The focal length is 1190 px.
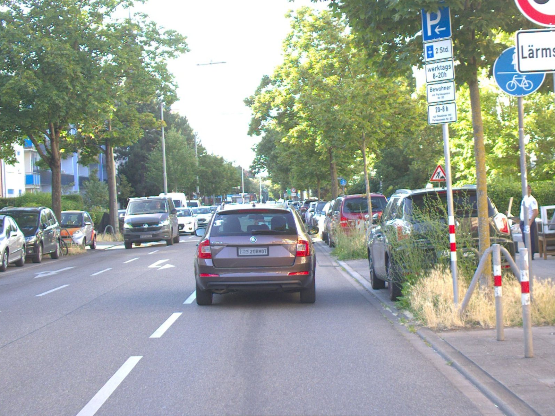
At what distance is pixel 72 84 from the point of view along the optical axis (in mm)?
41284

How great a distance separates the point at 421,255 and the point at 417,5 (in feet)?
13.1

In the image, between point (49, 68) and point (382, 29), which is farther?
point (49, 68)

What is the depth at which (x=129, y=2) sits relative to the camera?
134ft

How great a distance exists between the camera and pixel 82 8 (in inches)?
1559

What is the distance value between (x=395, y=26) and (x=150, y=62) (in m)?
26.6

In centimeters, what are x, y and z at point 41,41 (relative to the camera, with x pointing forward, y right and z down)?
(3819, -759, -533)

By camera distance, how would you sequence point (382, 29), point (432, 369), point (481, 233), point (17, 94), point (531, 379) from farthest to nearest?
1. point (17, 94)
2. point (481, 233)
3. point (382, 29)
4. point (432, 369)
5. point (531, 379)

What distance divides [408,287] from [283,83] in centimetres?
3655

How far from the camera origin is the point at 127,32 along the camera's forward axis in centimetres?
4093

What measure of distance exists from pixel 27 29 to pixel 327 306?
24.7m

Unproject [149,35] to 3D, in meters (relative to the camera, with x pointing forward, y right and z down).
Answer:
(40.95, -4.42, -5.90)

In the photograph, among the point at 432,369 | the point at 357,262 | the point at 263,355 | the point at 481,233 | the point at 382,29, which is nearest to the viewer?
the point at 432,369

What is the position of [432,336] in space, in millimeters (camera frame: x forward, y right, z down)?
(12823, 1666, 1372)

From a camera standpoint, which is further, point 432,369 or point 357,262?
point 357,262

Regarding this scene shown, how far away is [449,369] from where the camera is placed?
1024cm

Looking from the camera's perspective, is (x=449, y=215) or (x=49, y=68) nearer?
(x=449, y=215)

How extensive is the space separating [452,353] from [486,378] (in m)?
1.77

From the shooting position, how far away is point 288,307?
16.8 m

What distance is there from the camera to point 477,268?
49.1 ft

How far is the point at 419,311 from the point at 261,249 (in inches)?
95.2

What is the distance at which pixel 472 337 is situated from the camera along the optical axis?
1243 cm

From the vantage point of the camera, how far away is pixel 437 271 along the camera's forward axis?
15.5m
